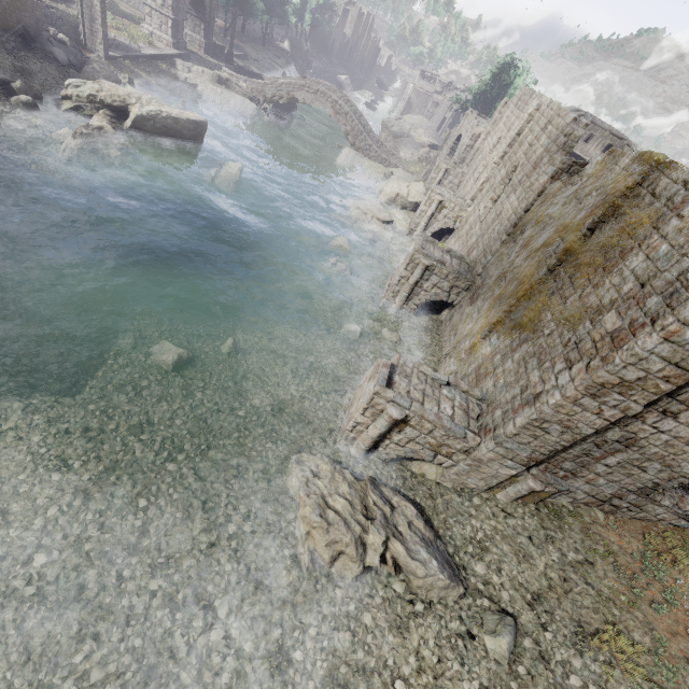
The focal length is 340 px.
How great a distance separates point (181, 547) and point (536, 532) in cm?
951

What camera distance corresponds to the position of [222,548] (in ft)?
27.1

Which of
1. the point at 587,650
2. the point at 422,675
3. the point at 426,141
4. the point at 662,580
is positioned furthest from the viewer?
the point at 426,141

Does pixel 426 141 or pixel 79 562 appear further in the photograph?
pixel 426 141

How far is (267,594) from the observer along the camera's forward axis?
781cm

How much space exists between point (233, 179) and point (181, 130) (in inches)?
149

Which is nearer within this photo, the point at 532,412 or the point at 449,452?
the point at 532,412

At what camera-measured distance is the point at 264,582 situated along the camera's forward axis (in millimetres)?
7961

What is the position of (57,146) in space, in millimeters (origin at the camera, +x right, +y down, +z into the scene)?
(-14340, -9874, 17219)

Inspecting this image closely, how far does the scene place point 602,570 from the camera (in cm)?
915

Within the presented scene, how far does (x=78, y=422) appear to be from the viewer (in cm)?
941

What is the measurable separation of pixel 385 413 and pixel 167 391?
7.02 meters

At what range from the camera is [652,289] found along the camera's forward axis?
22.4 feet

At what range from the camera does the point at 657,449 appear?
27.2 feet

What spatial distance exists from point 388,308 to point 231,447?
11.2 metres

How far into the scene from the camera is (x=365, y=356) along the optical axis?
1512 cm

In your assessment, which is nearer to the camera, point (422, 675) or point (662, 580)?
point (422, 675)

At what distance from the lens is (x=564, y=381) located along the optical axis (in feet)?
25.8

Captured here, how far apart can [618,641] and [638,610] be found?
1176 mm

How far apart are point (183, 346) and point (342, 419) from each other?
6178 millimetres

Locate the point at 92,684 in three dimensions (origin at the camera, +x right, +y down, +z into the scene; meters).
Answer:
(-4.52, 6.09, 6.17)

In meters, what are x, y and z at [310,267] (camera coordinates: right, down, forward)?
(-1.95, -4.42, 19.77)

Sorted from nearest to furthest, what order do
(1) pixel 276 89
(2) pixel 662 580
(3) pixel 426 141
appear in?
(2) pixel 662 580, (1) pixel 276 89, (3) pixel 426 141
